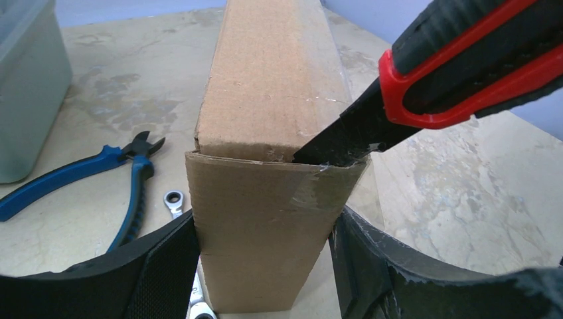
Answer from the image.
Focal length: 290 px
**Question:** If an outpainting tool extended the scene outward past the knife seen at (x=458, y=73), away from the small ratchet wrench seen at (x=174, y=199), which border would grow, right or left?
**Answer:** Right

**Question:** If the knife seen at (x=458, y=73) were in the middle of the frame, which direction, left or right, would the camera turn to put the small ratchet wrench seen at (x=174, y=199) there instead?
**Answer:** Left

